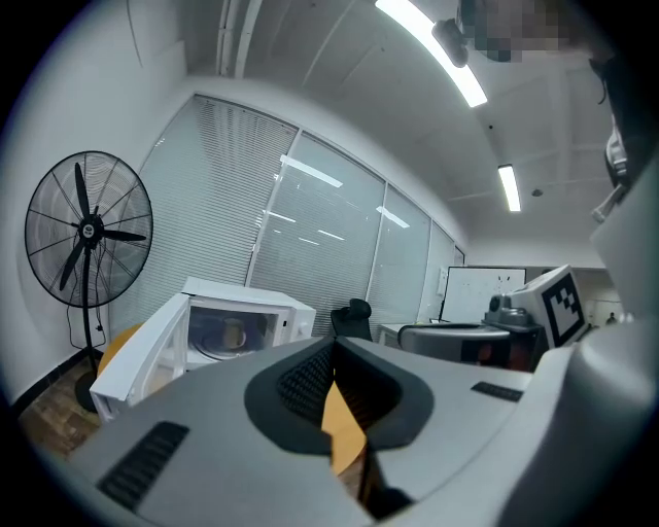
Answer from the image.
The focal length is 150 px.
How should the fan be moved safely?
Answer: Switch it off and unplug it, then move it by its stand, keeping fingers away from the blades.
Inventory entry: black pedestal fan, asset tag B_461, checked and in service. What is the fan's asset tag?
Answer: The fan's asset tag is B_461.
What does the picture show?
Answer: A fisheye view past a dark gripper shows a room with a black fan, a white microwave-like appliance, and windows with closed blinds.
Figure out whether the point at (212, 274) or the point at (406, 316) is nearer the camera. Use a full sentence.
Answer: The nearer to the camera, of the point at (406, 316) and the point at (212, 274), is the point at (212, 274).
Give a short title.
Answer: Gripper's view of a bright workspace
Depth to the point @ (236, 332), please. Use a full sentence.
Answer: The camera depth at the point @ (236, 332) is 0.47 m.
